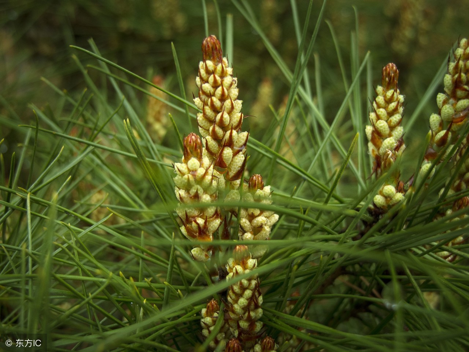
Input: How much distance separates the camera from the reddish-brown cone tip located at <192, 147>?
Output: Approximately 23.0 centimeters.
Input: What is the distance between the camera and the surface at <234, 134>?
Output: Approximately 23.9 centimeters.
Input: Work out how far the male pine cone cluster located at <220, 112> is from the camera's viewpoint.
Output: Approximately 24.0 centimeters.
Input: Less than 60 centimeters from the camera: is that where the surface at <259, 219> is? Return a boolean.
Output: True
Input: depth of the surface at <214, 97>
Output: Approximately 23.7 centimeters.
Input: Depth reading at the surface at <228, 92>?
Output: Approximately 24.1 centimeters.
